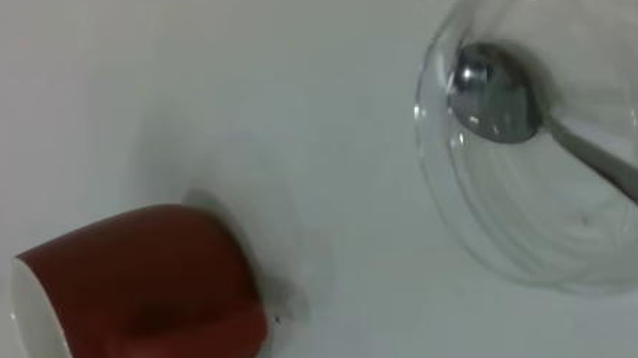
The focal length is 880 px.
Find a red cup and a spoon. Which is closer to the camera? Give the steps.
Red cup: at (139, 318), depth ≈ 35.8 cm
Spoon: at (500, 93), depth ≈ 23.5 cm
Compare the depths: 23.5 < 35.8
Closer: spoon
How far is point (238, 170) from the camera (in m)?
0.381
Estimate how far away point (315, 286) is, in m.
0.358
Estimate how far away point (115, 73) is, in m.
0.454
